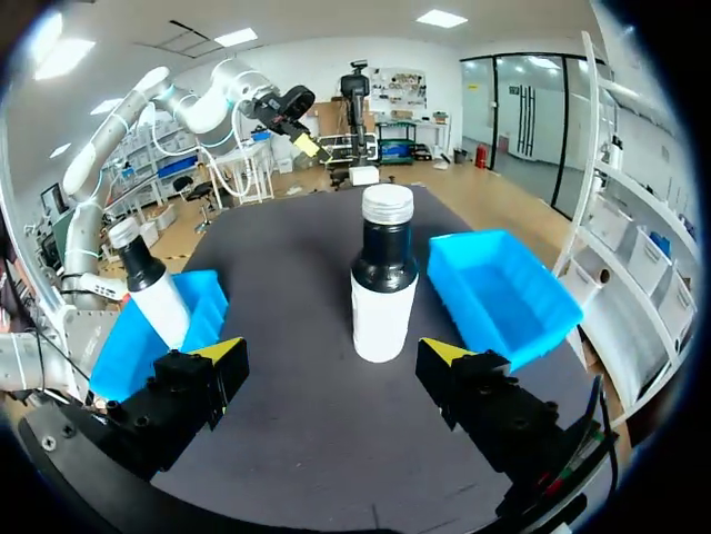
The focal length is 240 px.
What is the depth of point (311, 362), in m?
0.273
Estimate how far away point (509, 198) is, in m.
2.472
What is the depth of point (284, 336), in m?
0.307
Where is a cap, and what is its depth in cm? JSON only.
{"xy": [389, 203], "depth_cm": 16.3}
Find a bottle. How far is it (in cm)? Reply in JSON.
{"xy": [383, 272], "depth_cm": 19.1}
